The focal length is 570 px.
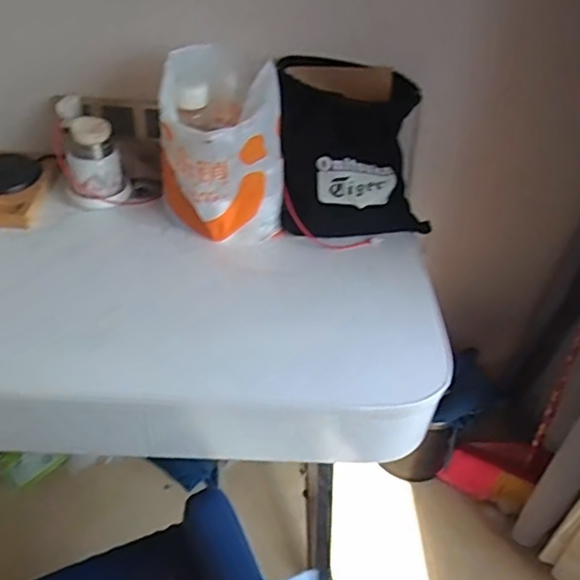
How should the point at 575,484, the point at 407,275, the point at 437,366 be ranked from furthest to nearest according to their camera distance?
the point at 575,484, the point at 407,275, the point at 437,366

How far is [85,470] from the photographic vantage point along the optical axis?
4.898ft

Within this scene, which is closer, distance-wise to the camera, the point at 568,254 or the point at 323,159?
the point at 323,159

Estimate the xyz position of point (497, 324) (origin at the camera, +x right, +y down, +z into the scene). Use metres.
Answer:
(0.517, 0.085, 1.430)

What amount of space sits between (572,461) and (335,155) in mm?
847

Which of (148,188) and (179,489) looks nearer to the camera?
(148,188)

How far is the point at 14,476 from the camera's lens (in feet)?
4.762

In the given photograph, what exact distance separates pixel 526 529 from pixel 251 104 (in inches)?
45.37

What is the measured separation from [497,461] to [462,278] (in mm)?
474

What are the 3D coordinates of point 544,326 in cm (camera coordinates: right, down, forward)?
(60.3, 8.7, 136.0)

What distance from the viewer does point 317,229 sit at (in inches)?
42.56

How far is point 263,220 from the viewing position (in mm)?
1079

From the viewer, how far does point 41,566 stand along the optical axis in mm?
1416

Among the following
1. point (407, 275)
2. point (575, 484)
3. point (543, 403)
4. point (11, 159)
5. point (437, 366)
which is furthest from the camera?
point (543, 403)

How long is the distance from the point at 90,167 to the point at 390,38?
83.6 centimetres

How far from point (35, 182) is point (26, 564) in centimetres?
93.6

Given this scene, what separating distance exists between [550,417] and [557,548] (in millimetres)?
292

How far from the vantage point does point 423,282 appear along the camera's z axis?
1031mm

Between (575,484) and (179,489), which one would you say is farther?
(179,489)

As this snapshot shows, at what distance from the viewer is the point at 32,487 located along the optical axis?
1456 mm

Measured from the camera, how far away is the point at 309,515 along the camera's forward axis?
1.474m

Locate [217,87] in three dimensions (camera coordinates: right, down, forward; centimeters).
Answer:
(-13.2, -36.6, 103.4)

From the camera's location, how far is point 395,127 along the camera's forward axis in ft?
3.563
